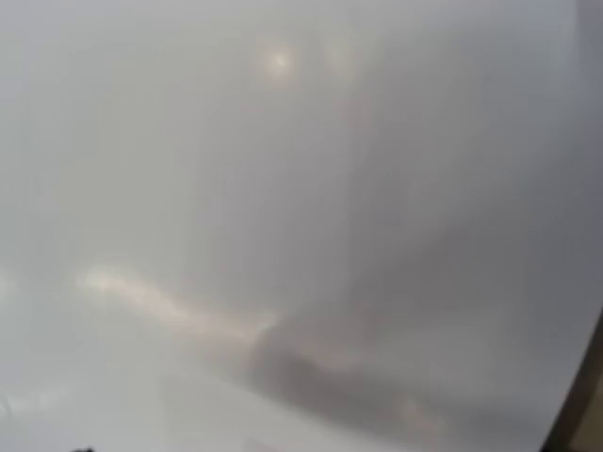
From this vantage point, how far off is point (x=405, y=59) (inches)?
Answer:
About 4.4 inches.
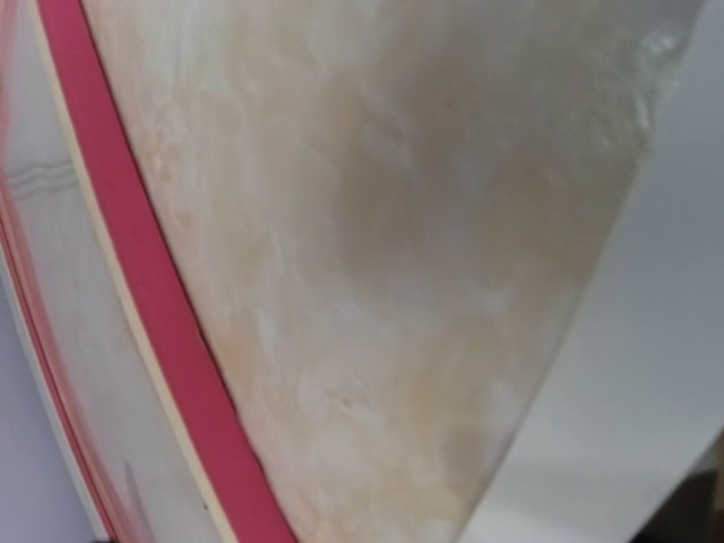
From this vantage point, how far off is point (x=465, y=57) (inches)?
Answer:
About 3.7 inches.
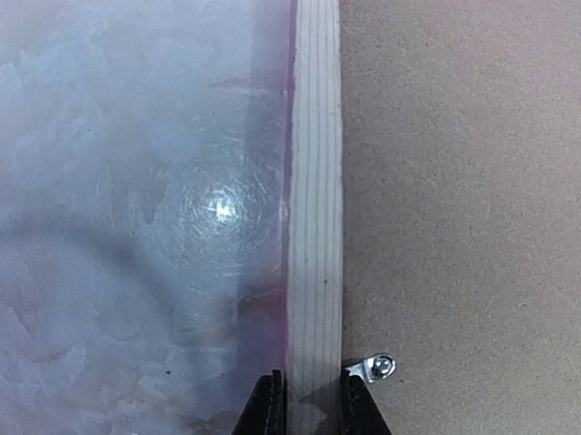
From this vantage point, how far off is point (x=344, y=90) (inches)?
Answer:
About 4.8 inches.
